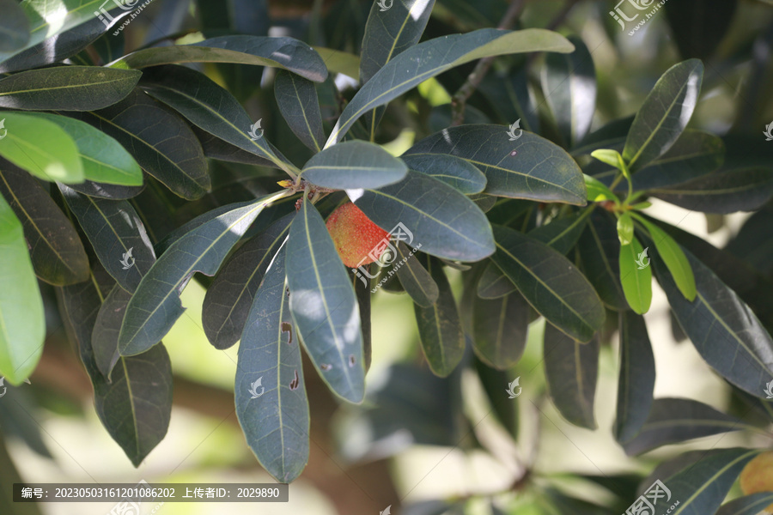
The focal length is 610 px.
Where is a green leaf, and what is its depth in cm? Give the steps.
Pixel: (440, 63)
Edges: (325, 145), (553, 32)
Apparent size = sqrt((553 - 325)**2 + (145 - 32)**2) = 254 px
Real size ~ 7.4 cm
Distance = focal length * real size / apparent size = 610 * 7.4 / 254 = 17.8 cm
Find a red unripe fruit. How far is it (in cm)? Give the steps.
Pixel: (354, 234)
Edges: (340, 206), (368, 263)
Apparent size = sqrt((368 - 340)**2 + (263 - 206)**2) = 64 px
Real size ~ 2.1 cm
Distance = focal length * real size / apparent size = 610 * 2.1 / 64 = 20.0 cm
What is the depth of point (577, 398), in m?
0.277
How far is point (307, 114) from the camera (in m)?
0.212
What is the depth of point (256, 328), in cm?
19.5
